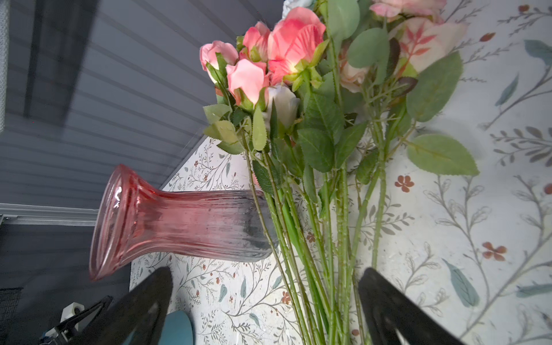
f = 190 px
**Question:** Does moving the gripper forward 400 mm result in the fingertips stopping short of the pink rose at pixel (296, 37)?
(a) Yes
(b) No
**Answer:** b

**Question:** Quick one: in the image, is the pink rose right of the vase or left of it?
(a) right
(b) left
**Answer:** a

**Question:** Using the pink rose as the origin, is the vase up or down along the image's vertical axis?
(a) down
(b) up
**Answer:** a

